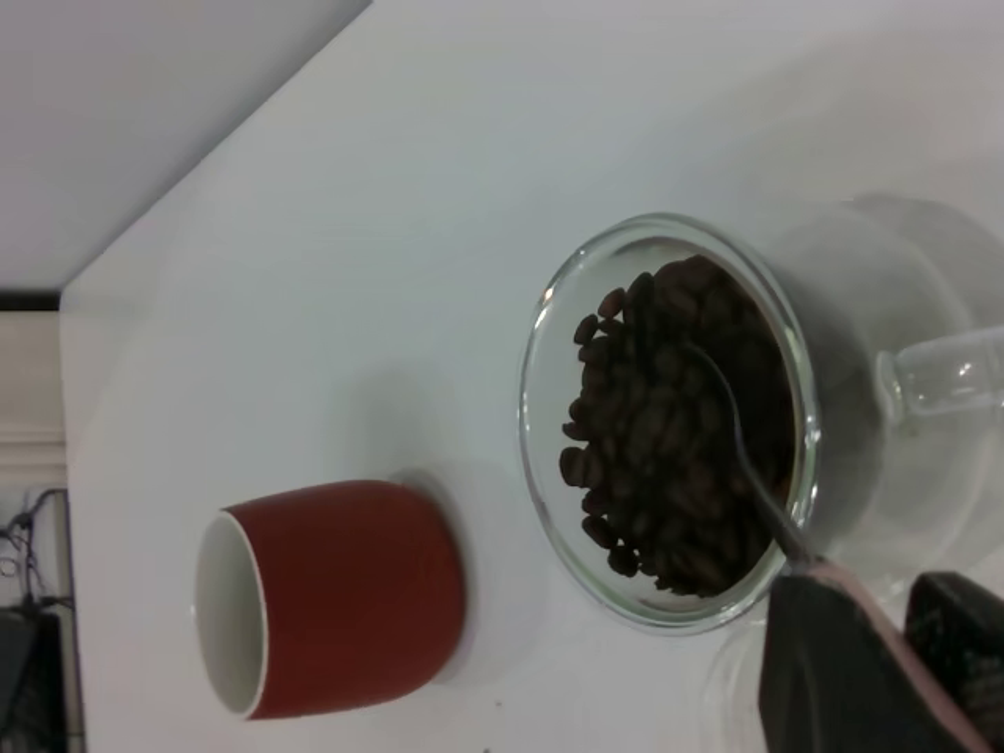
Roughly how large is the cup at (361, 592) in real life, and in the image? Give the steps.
Physical span ~ 11.2 cm
Edges: (197, 622), (462, 574)
Span in the image = sqrt((462 - 197)**2 + (622 - 574)**2) = 269 px
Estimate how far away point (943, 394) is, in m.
0.229
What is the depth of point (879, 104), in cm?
24.5
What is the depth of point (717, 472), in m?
0.202
